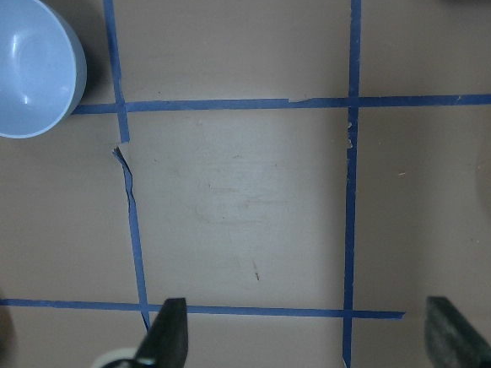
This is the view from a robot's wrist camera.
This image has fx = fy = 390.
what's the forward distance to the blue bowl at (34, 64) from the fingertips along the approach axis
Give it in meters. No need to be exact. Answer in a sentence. The blue bowl at (34, 64) lies ahead of the gripper tips, along the gripper axis, by 0.25 m.
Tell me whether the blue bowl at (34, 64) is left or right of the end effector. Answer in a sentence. To line up with the blue bowl at (34, 64), the gripper must shift left.
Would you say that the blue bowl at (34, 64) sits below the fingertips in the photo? No.
